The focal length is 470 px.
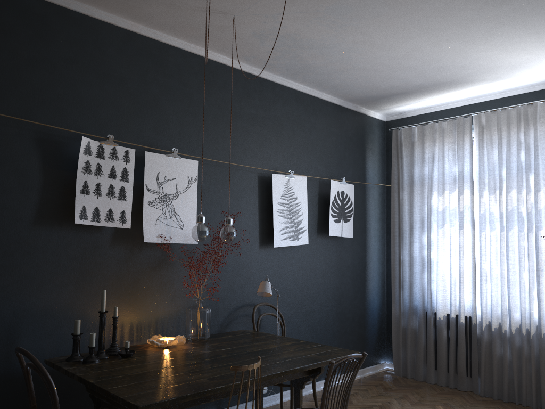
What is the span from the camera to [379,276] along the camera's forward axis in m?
5.53

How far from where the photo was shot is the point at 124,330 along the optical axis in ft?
10.8

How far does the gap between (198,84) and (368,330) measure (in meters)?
3.28

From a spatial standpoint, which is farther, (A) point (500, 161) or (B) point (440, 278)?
(B) point (440, 278)

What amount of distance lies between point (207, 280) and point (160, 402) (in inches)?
69.2

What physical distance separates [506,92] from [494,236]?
4.79 feet

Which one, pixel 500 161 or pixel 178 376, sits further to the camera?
pixel 500 161

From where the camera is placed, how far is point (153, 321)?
3444mm

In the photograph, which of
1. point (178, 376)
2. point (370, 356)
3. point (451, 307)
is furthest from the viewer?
point (370, 356)

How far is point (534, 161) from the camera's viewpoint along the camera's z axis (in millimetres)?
4331

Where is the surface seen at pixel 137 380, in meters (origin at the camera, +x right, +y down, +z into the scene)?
(-0.68, 0.85, 2.37)

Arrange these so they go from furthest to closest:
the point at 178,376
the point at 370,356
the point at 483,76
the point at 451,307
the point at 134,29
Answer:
the point at 370,356 → the point at 451,307 → the point at 483,76 → the point at 134,29 → the point at 178,376

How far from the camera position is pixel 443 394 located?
4.59 m

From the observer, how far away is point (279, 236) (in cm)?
426

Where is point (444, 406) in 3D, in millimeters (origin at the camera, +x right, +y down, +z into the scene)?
(1546, 1746, 4237)

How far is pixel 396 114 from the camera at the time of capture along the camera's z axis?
5611 millimetres

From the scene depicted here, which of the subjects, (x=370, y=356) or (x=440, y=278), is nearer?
(x=440, y=278)

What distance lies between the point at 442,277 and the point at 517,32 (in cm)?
248

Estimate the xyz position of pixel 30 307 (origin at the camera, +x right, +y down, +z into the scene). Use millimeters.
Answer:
(-1473, 577, 2868)

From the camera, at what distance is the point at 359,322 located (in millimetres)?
5212

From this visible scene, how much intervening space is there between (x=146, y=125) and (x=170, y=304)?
1346mm

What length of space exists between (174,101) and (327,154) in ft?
6.16

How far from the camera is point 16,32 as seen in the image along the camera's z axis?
2878 millimetres
